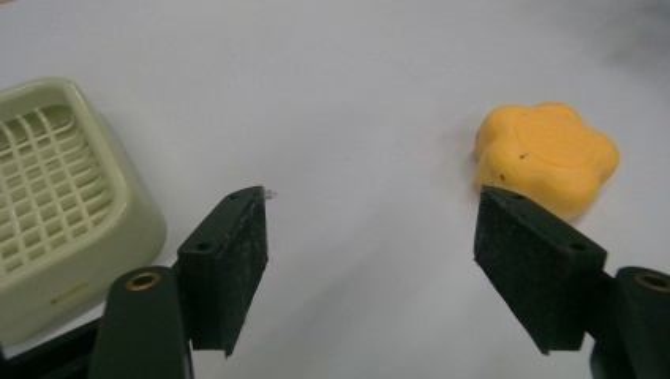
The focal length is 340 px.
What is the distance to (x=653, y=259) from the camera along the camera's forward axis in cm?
16.5

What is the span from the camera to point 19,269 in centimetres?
12.6

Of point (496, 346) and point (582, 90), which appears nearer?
point (496, 346)

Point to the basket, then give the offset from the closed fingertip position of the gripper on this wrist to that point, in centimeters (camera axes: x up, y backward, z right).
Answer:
(57,199), offset (0.3, -4.7, -14.1)

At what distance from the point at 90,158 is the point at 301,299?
0.426ft

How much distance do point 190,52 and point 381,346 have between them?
0.237m

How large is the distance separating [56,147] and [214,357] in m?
0.140

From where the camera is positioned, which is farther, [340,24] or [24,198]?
[340,24]

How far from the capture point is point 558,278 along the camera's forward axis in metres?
0.069

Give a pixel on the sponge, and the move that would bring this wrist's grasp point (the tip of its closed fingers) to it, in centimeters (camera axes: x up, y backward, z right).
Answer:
(547, 155), offset (2.3, -4.3, 8.8)

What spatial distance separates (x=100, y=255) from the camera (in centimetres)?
13.8

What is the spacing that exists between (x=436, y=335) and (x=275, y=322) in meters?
0.069

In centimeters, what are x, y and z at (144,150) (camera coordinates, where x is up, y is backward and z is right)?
(2.3, -20.1, -11.2)

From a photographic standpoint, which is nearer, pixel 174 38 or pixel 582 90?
pixel 582 90

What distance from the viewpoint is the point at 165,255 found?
164 millimetres

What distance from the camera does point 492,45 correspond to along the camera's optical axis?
26.3 centimetres

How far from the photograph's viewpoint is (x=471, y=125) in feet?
0.702

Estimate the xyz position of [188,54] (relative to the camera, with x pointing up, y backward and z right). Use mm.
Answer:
(100, -252, -108)

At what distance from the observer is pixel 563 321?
0.069 metres
